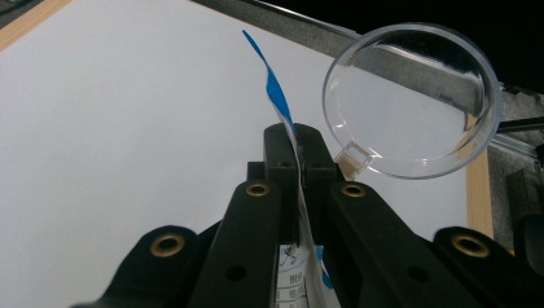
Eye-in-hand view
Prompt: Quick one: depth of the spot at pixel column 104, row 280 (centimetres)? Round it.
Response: 20 centimetres

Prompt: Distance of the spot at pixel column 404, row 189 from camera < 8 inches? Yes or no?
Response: No

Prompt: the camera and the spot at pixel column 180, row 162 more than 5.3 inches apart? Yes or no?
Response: Yes

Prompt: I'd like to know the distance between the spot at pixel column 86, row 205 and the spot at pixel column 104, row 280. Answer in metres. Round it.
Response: 0.06 metres

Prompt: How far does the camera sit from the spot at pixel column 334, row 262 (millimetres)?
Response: 77 millimetres

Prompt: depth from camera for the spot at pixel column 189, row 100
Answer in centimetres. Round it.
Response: 30 centimetres

